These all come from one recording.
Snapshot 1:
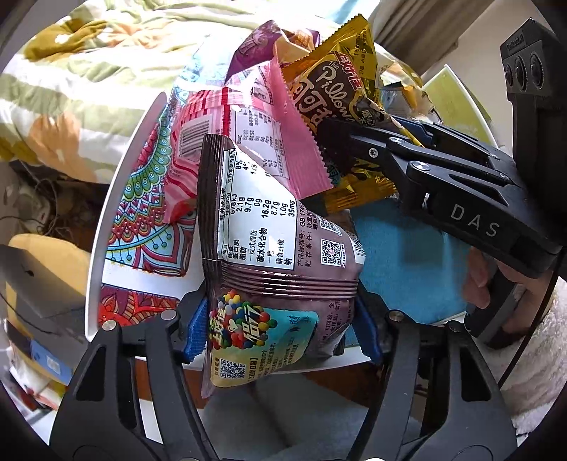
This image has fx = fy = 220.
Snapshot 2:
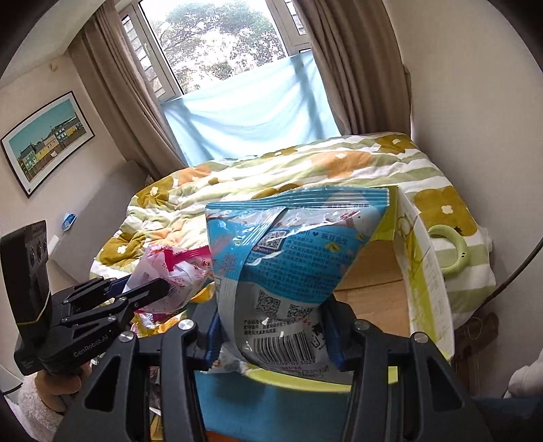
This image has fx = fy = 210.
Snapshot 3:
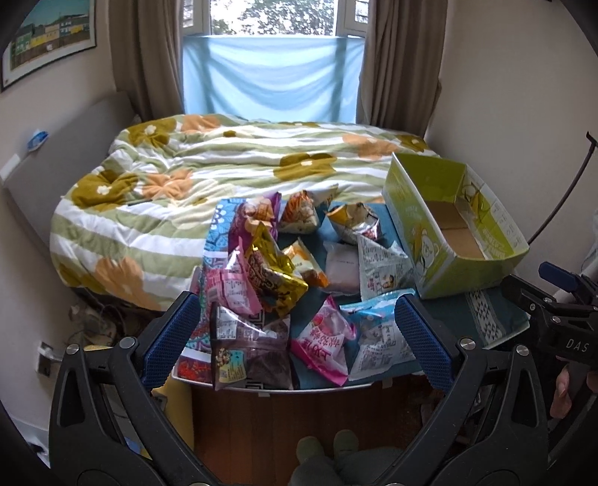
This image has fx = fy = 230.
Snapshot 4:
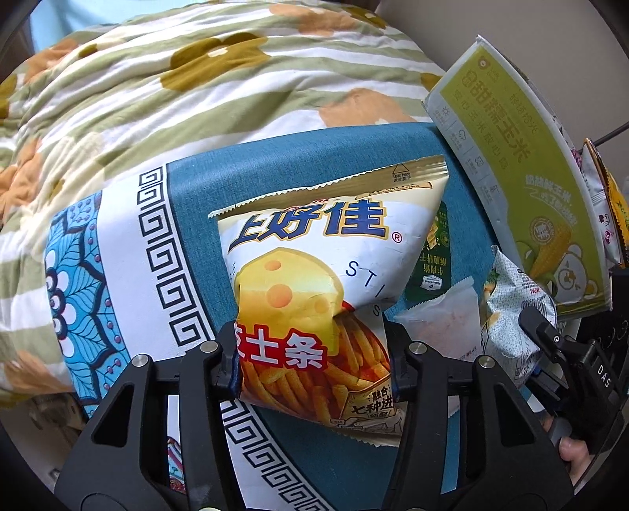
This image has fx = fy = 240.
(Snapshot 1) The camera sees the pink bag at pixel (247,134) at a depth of 10.3 centimetres.
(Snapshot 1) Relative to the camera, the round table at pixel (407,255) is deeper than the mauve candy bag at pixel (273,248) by 12.9 centimetres.
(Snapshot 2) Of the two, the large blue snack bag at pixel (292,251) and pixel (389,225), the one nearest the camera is the large blue snack bag at pixel (292,251).
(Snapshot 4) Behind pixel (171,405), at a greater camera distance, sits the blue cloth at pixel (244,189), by 5.5 centimetres.
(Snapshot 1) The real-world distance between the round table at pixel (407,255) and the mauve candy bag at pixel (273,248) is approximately 19.1 centimetres.
